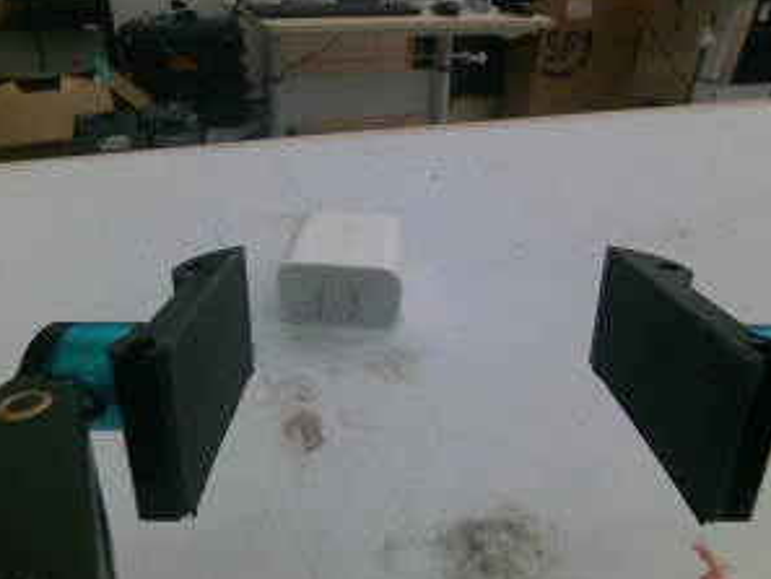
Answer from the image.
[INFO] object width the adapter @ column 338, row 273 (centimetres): 4.4
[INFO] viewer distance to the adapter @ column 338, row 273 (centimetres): 21.0
